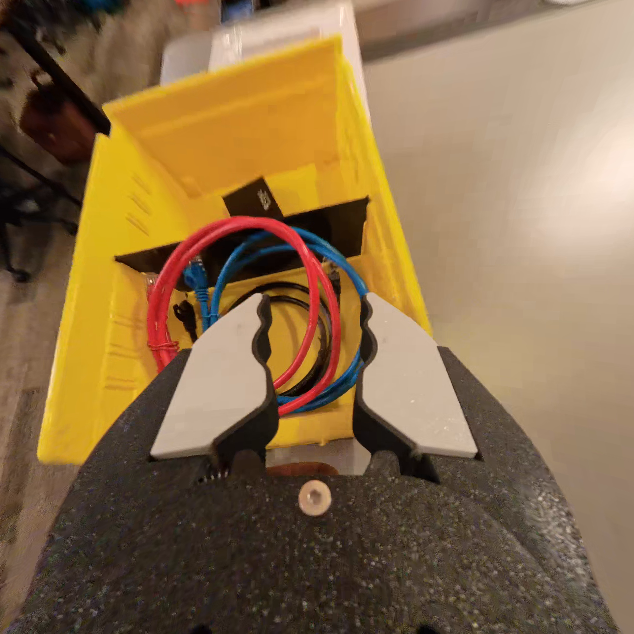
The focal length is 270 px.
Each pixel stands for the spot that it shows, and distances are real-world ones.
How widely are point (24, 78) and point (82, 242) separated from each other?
12.349ft

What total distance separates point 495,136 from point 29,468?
1.92 metres

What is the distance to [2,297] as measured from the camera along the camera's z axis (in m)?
1.54

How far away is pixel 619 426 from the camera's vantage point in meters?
0.18

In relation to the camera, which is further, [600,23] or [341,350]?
[600,23]

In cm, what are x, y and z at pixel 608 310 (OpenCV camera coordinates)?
(22.9, -0.5, 20.9)

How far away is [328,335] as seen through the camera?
0.759ft

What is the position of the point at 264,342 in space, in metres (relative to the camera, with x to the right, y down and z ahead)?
(-0.020, 0.010, 0.102)

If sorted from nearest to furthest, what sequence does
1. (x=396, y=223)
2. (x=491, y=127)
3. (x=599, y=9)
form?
(x=396, y=223) → (x=491, y=127) → (x=599, y=9)

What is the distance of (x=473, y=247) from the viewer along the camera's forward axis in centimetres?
24.4

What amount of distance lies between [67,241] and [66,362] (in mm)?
2013

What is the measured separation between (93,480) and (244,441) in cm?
3.1

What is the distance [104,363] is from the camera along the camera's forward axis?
18.1 centimetres

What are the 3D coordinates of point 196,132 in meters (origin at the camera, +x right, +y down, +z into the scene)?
(-0.115, -0.177, 0.255)

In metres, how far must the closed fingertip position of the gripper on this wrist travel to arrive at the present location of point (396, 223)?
0.06

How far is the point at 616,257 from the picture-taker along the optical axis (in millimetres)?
220

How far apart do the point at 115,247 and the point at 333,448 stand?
23.3 cm

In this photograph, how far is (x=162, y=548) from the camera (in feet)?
0.14

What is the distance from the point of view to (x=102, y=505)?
5.2cm

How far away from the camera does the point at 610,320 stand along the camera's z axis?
0.676ft

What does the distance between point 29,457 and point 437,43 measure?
195.3 centimetres

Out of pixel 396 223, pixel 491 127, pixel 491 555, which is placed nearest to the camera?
pixel 491 555

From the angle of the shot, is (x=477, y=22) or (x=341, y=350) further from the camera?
(x=477, y=22)

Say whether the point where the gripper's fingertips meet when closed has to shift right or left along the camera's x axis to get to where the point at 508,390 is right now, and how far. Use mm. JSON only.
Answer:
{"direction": "right", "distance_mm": 147}

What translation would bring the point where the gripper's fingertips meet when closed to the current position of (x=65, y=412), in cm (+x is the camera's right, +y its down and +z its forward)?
(-14.5, 6.6, 1.1)

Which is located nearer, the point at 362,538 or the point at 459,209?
the point at 362,538

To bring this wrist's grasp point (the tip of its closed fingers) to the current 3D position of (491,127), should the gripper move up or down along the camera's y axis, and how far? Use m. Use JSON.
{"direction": "up", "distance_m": 0.191}
